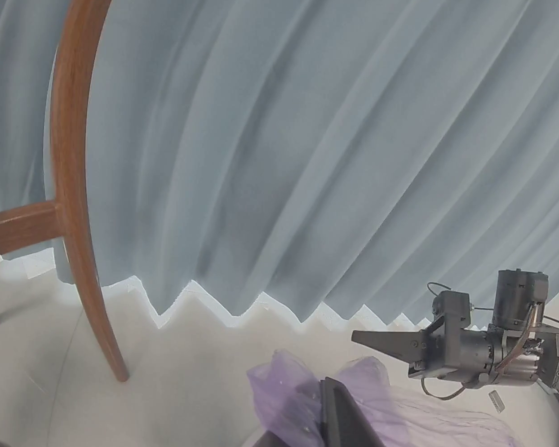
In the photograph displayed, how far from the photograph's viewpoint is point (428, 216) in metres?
0.51

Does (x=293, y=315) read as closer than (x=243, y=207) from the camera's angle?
No

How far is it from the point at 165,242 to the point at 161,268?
2.54 inches

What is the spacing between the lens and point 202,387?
15.90 inches

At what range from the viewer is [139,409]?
1.040 ft

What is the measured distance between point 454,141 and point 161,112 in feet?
1.98

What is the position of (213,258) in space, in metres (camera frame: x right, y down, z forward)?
(-0.156, 0.080, 0.540)

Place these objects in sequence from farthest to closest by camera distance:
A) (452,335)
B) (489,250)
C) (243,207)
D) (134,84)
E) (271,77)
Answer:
(489,250) → (243,207) → (271,77) → (134,84) → (452,335)

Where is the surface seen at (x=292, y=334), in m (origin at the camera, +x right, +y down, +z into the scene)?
(0.031, 0.314, 0.611)

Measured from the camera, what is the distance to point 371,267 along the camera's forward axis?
605 mm

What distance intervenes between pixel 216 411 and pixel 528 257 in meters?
1.36

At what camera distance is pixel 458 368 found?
0.15 meters

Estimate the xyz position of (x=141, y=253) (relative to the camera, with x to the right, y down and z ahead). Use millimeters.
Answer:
(-311, 57, 489)

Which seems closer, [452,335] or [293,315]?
[452,335]

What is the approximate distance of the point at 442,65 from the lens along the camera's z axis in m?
0.33

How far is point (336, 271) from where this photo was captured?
1.739 ft

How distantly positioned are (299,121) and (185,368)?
53.1 centimetres

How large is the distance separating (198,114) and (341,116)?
0.687 ft

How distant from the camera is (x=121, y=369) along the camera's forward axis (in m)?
0.32

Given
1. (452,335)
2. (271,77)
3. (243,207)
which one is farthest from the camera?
(243,207)

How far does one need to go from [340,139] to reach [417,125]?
0.507 feet

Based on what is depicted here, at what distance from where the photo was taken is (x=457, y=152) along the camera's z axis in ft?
1.46

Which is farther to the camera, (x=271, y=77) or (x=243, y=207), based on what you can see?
(x=243, y=207)
